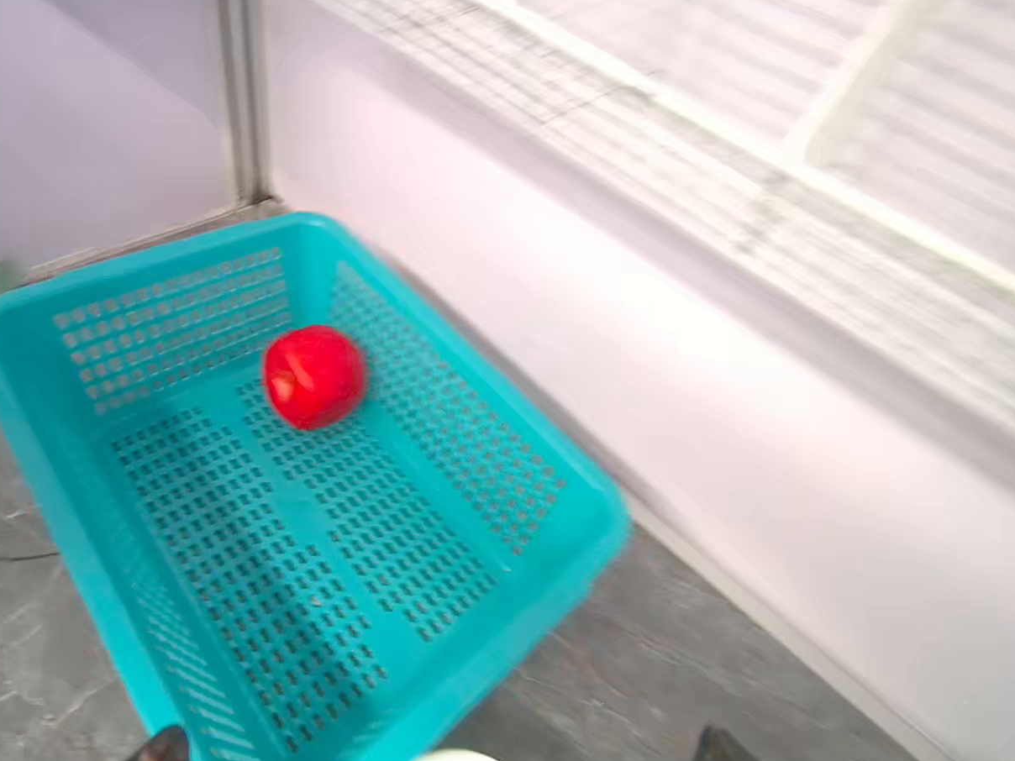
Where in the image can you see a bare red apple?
[314, 376]
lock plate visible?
no
